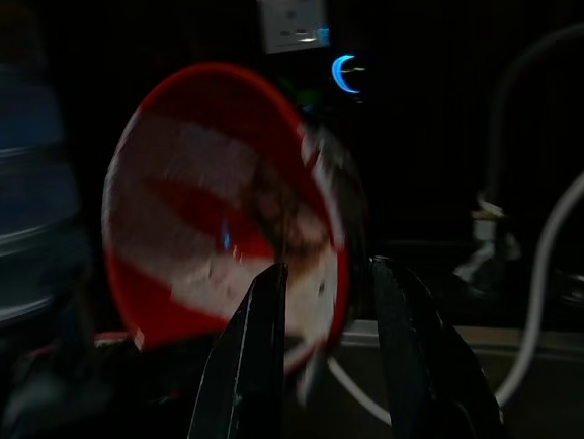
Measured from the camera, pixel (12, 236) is 497 mm away.
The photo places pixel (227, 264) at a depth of 214 mm.
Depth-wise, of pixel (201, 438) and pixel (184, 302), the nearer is pixel (201, 438).
